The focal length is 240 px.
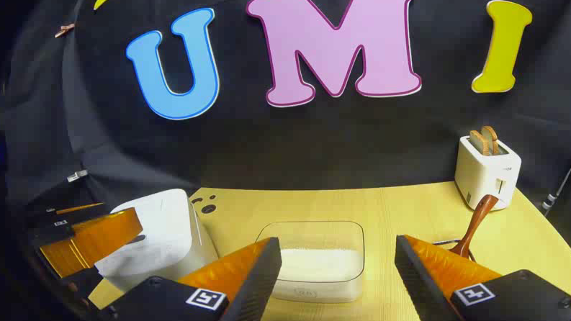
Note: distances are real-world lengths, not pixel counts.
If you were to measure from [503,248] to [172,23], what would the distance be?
957 mm

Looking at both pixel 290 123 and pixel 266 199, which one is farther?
pixel 266 199

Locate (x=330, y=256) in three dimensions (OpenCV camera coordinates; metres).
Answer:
(0.086, 0.230, 0.442)

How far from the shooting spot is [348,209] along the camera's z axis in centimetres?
60.9

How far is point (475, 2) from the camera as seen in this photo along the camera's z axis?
0.841 ft

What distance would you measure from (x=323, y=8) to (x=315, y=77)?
6.56 inches

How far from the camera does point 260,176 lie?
72.5 cm

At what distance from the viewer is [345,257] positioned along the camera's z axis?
0.430 m

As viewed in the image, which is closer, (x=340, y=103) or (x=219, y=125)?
(x=340, y=103)

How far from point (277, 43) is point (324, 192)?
0.504 m

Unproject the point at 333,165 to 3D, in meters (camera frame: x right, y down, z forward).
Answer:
(0.132, 0.016, 0.638)

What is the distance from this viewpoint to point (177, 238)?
1.094 feet

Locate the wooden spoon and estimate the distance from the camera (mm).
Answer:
(475,226), 257 mm

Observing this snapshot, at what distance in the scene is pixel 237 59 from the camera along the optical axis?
45.8 cm

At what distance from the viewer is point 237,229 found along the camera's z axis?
618 millimetres

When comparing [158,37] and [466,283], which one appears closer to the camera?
[466,283]

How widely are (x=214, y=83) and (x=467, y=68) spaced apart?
609 mm

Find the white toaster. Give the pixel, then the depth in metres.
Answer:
[487, 172], 0.376 metres

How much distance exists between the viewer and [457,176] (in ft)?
1.827
